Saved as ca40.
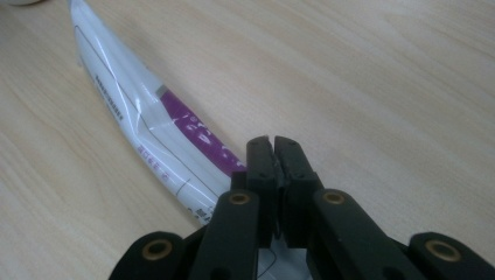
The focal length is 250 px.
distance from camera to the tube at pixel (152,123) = 12 cm
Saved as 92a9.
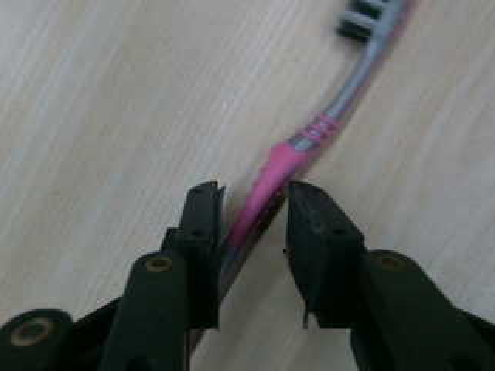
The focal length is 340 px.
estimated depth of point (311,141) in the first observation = 14 cm
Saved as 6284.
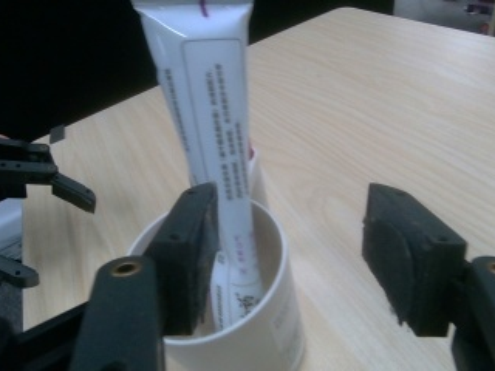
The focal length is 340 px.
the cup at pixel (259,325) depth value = 13 cm
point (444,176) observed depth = 28 cm
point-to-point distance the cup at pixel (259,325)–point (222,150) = 7 cm
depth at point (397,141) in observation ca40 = 13 cm
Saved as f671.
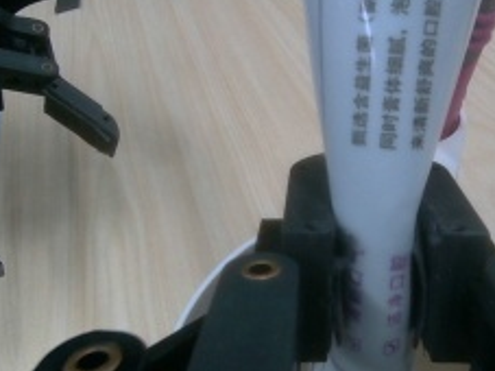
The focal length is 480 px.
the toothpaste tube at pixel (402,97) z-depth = 7 cm
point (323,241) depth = 7 cm
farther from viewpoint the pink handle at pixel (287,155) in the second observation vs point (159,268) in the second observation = The pink handle at pixel (287,155) in the second observation
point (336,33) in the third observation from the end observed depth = 12 cm
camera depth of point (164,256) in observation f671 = 24 cm
